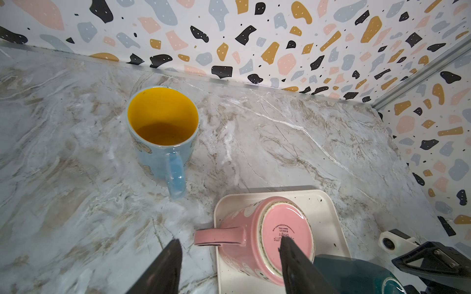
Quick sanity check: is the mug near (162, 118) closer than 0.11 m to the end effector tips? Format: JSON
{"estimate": false}

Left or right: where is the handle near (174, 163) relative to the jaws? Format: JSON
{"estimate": "left"}

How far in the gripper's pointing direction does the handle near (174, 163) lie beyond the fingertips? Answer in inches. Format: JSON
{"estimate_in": 4.2}

